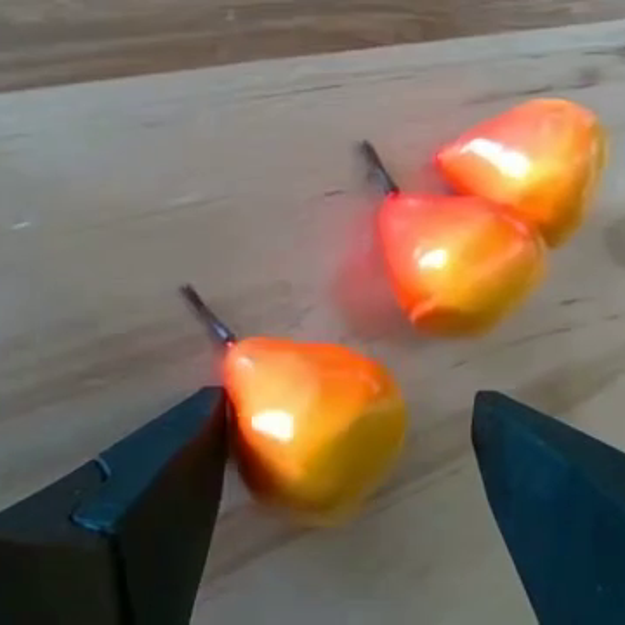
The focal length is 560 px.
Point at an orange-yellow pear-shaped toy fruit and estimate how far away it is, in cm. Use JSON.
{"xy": [523, 162], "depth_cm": 11.7}
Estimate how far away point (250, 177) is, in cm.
11.8
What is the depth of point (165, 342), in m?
0.108
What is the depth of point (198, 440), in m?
0.084
